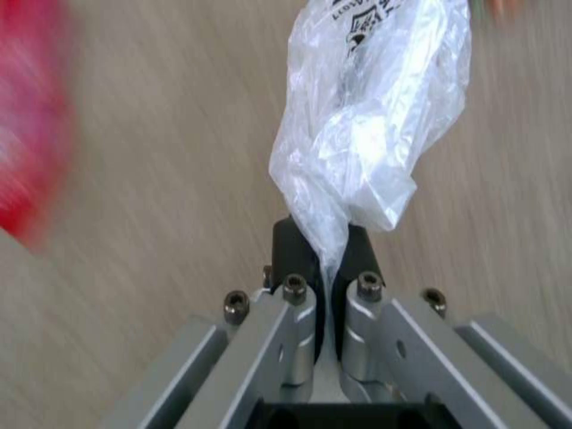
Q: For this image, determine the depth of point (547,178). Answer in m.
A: 0.198 metres.
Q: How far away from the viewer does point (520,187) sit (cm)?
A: 19.8 centimetres.
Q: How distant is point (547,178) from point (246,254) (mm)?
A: 212 millimetres.
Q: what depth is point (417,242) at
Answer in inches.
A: 7.7 inches.
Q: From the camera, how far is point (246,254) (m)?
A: 0.205 metres.
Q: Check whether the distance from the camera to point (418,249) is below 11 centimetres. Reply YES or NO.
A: NO.
